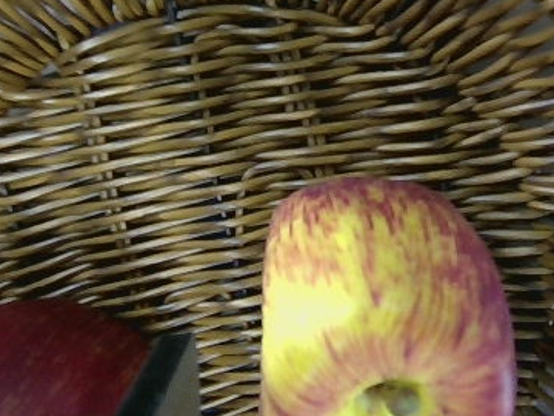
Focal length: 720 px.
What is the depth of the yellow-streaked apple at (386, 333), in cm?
16.8
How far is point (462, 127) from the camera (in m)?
0.211
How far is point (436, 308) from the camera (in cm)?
15.8
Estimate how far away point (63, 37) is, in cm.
20.3
